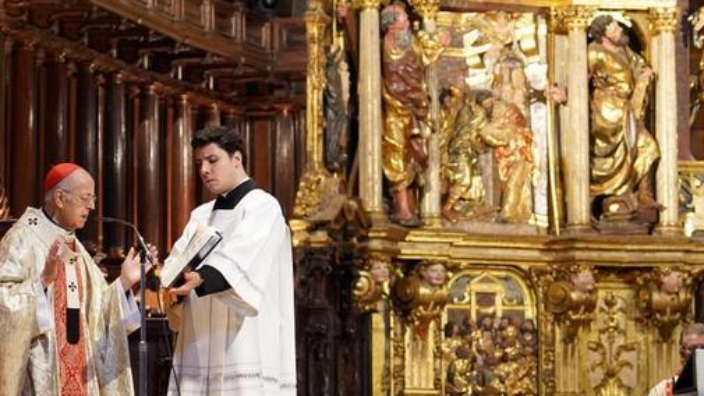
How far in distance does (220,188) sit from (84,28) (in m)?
6.64

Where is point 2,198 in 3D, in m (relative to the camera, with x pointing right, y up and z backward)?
(-1.95, 0.00, -12.66)

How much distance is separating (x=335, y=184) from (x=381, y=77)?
1128 mm

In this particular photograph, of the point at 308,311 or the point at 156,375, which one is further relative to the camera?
the point at 308,311

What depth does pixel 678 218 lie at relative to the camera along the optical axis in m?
18.6

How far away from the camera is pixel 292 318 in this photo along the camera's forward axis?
933 centimetres

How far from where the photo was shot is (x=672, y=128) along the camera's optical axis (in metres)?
18.6

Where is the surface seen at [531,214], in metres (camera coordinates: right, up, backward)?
(1.46, -0.13, -18.47)

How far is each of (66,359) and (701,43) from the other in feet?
36.3

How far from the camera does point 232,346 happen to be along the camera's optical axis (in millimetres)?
8942

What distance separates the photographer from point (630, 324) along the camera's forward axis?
18.5m

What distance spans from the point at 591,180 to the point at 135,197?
158 inches

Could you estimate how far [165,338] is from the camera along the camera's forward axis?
1233 centimetres

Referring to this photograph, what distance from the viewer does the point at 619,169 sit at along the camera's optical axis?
60.8 ft

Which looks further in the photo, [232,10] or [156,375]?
[232,10]

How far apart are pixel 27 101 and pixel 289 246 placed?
569cm

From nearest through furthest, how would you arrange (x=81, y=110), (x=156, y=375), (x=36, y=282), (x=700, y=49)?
1. (x=36, y=282)
2. (x=156, y=375)
3. (x=81, y=110)
4. (x=700, y=49)

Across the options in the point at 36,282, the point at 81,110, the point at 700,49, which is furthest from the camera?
the point at 700,49

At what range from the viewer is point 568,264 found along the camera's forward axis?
18.2 meters

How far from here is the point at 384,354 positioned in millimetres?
17524

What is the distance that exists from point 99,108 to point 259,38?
6.98ft

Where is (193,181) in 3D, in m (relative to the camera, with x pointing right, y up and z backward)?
(-1.22, 0.12, -17.47)
